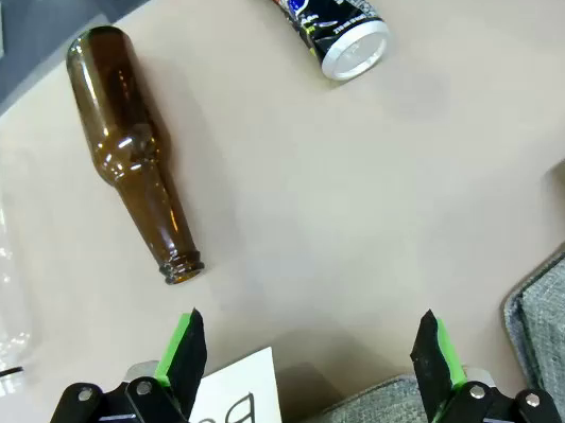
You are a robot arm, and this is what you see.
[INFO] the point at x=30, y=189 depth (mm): 278
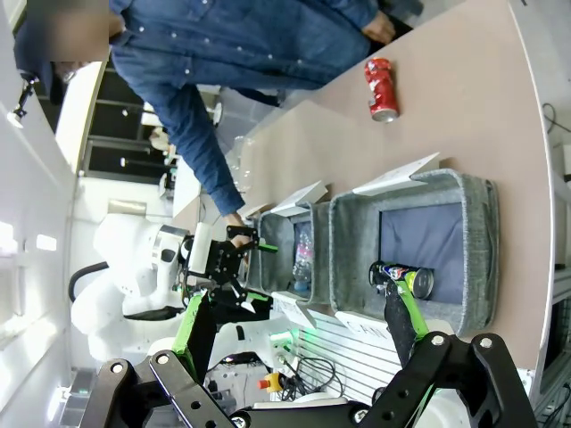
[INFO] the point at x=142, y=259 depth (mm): 557
